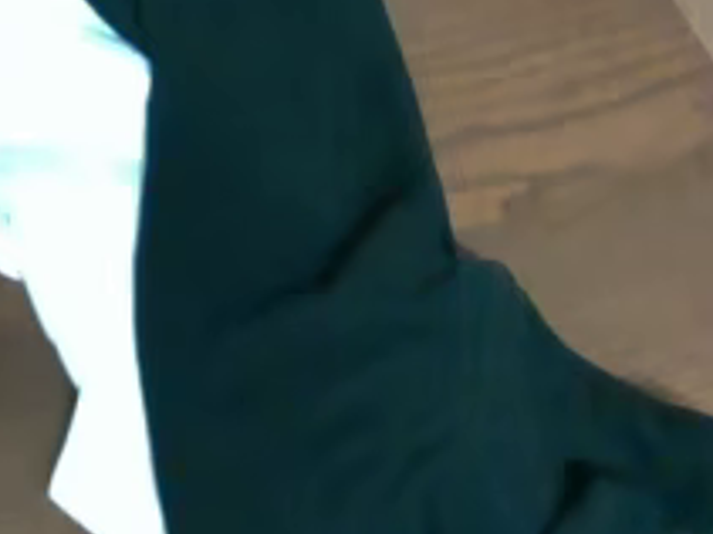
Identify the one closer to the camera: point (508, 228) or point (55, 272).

point (55, 272)

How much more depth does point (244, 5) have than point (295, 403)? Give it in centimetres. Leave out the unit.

10.8

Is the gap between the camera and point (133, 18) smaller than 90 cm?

yes

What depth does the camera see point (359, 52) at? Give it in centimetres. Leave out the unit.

53.9

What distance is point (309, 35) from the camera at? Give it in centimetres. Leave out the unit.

53.0

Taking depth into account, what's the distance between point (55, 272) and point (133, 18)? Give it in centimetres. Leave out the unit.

13.9

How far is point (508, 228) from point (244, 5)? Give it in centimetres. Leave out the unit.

16.4

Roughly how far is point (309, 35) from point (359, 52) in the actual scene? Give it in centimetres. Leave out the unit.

2.6

